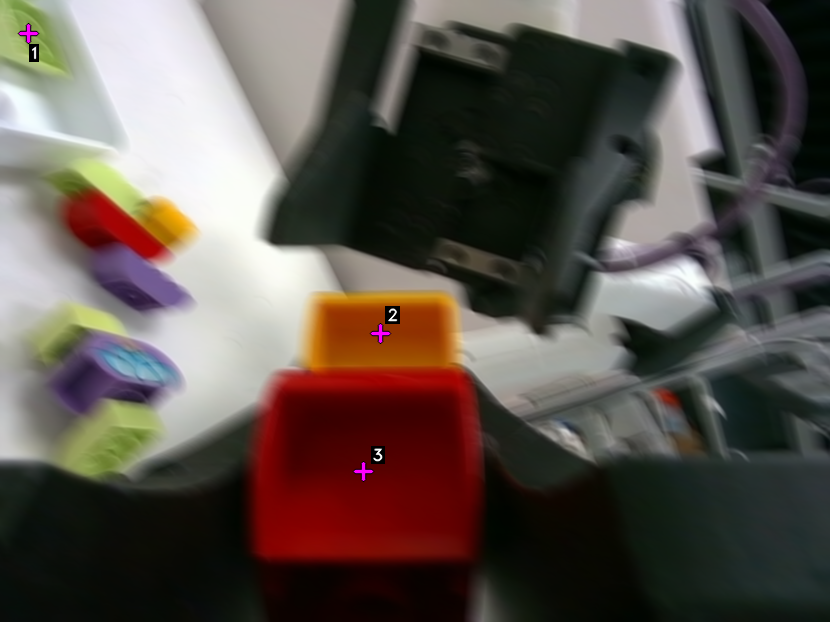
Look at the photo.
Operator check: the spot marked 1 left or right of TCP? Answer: Left.
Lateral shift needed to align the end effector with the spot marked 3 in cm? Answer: 0.3 cm left.
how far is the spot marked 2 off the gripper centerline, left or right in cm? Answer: 0.3 cm left.
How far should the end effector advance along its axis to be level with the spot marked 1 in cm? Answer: 27.7 cm.
